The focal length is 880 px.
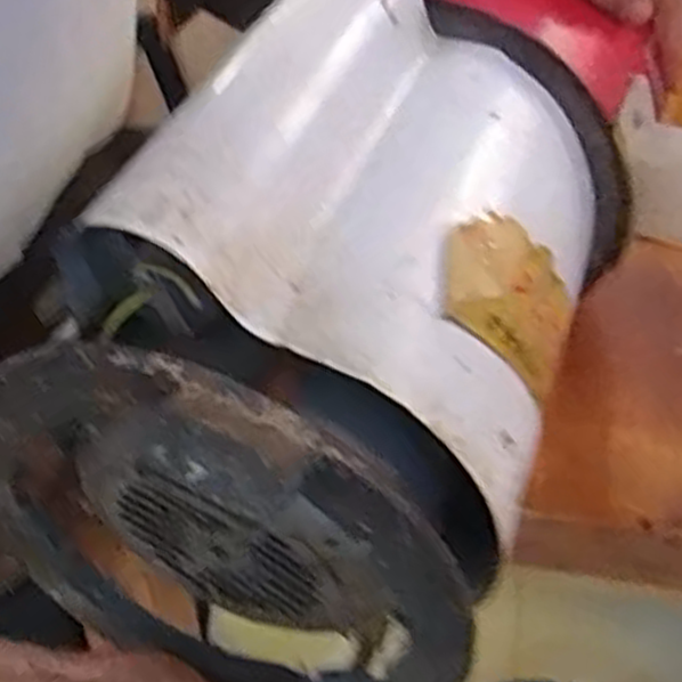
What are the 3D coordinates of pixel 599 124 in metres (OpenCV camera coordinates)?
(0.118, -0.099, 0.412)

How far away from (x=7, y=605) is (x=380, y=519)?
20.5 cm

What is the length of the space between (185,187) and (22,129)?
0.295 feet

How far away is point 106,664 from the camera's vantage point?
33.3cm

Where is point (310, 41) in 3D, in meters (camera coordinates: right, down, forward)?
(-0.012, -0.115, 0.339)

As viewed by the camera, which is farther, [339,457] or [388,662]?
[388,662]

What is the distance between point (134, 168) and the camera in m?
0.273

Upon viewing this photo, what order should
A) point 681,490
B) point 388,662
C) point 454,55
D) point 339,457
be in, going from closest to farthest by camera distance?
point 339,457 → point 388,662 → point 454,55 → point 681,490

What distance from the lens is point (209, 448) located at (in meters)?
0.223

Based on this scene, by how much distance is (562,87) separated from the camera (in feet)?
1.333

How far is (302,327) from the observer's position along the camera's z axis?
27.9 cm

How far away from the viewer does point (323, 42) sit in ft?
1.124

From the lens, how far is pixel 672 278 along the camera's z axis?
0.612 meters

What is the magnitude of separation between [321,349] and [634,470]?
0.805 feet

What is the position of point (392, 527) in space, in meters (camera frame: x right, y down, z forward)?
(0.015, 0.056, 0.264)

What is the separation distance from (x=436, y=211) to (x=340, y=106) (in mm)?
56

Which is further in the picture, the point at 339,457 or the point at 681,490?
the point at 681,490

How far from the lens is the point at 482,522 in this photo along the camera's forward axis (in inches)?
11.86

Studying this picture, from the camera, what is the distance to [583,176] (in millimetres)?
422

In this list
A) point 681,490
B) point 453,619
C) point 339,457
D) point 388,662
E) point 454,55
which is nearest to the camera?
point 339,457

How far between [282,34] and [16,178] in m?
0.121

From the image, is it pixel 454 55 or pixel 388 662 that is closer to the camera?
pixel 388 662

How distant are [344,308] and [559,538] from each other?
0.704 feet
